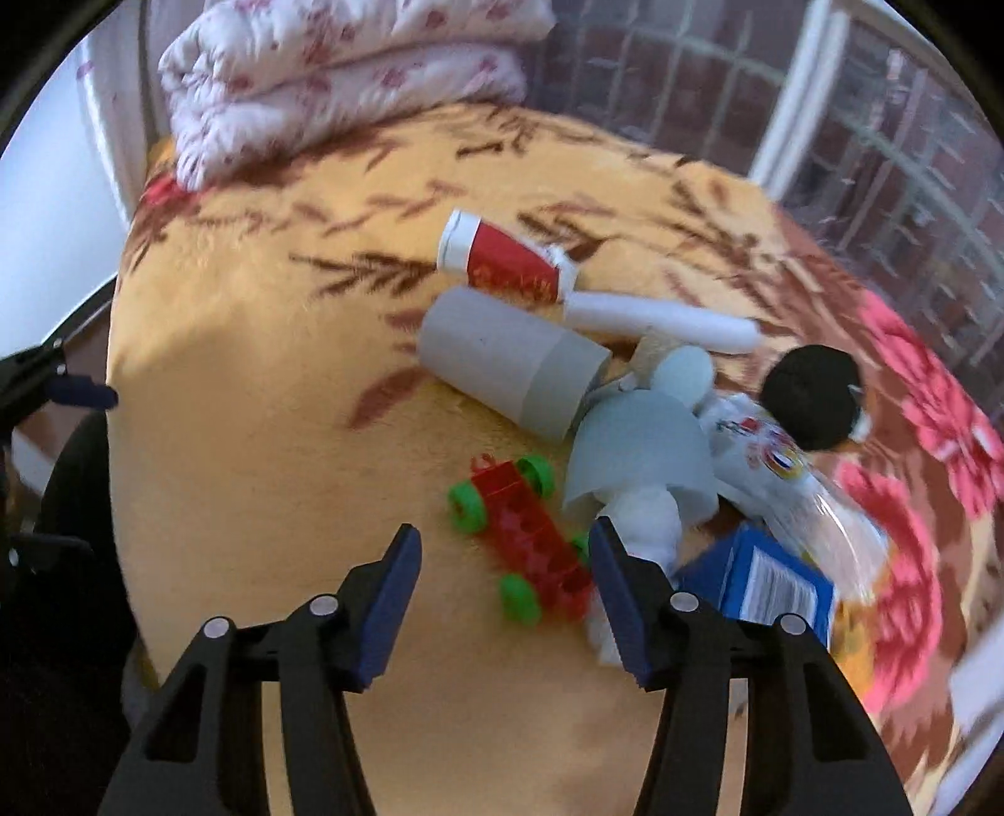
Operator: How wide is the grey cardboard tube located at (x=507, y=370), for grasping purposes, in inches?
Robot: Probably around 1.7 in.
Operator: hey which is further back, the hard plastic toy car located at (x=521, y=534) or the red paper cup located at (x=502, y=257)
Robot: The red paper cup, it's more distant.
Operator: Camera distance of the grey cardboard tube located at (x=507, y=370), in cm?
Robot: Close to 15.6 cm.
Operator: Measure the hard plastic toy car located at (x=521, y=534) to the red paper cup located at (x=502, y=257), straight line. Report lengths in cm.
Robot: Roughly 15.4 cm.
